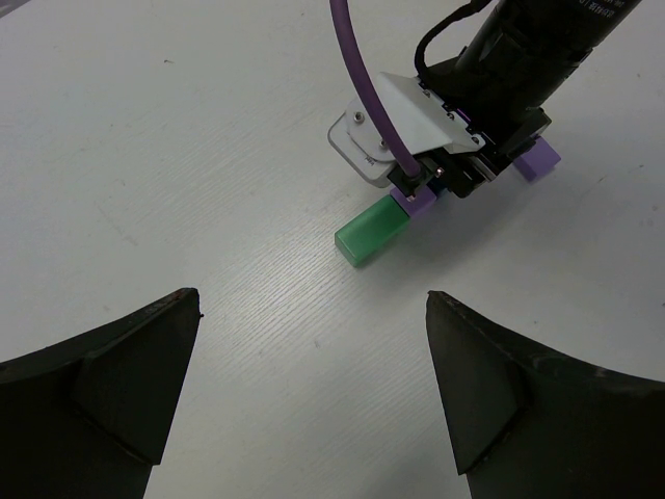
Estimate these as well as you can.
depth of the point at <117, 212> (m): 0.39
camera range to the point at <609, 174> (m): 0.38
the point at <299, 138> distance to camera (m): 0.40
the point at <283, 183> camera distance (m): 0.39
the point at <179, 185> depth (m): 0.39
measured depth of the point at <574, 162> (m): 0.38
